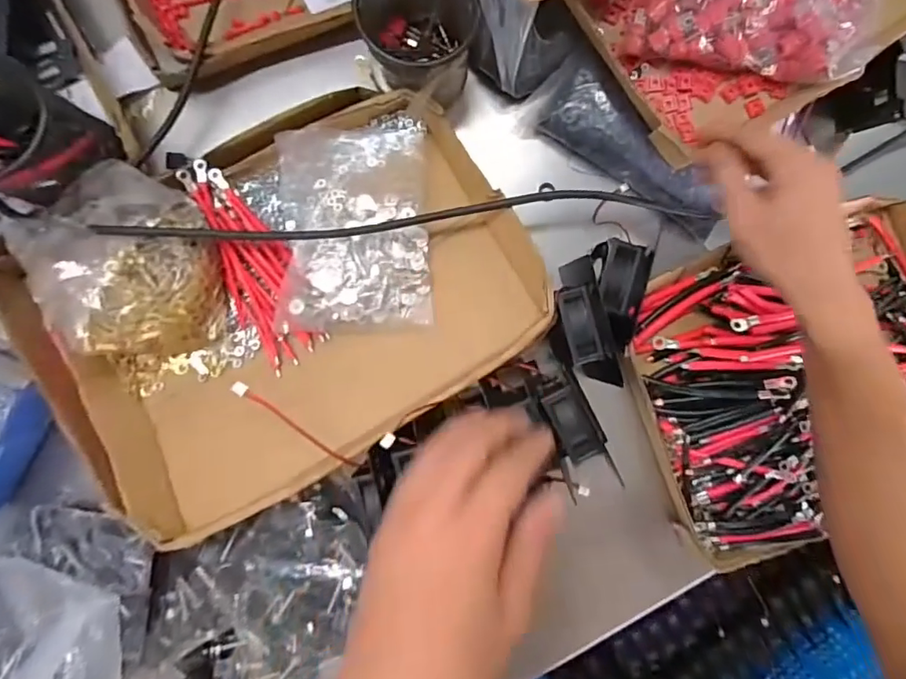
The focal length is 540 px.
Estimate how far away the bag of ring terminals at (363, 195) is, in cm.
42.0
